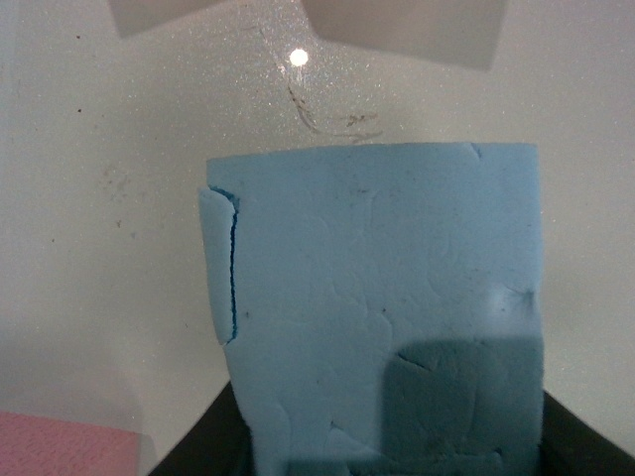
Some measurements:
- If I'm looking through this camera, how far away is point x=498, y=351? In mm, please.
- about 65 millimetres
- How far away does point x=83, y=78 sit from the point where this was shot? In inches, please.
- about 6.0 inches
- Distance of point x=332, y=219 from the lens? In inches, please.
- about 2.6 inches
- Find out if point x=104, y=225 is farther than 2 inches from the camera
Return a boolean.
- true
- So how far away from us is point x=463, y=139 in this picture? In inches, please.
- about 5.3 inches
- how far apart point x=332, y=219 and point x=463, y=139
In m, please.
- about 0.089 metres
